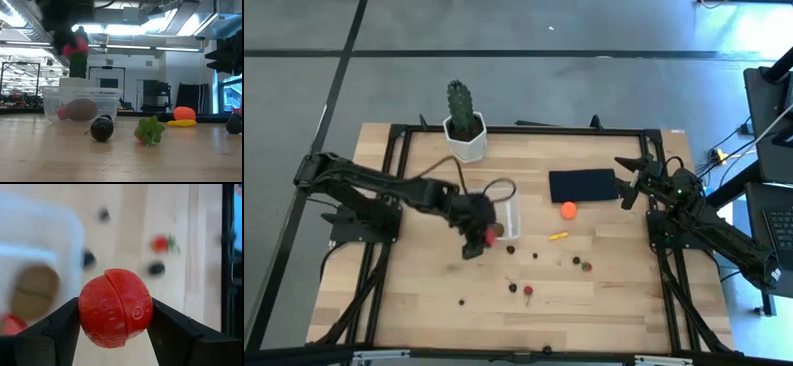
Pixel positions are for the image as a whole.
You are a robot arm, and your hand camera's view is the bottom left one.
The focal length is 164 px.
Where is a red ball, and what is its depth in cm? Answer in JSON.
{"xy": [116, 308], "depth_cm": 8.0}
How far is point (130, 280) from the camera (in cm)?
9.0
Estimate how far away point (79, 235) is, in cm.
24.2
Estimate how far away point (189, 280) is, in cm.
28.9
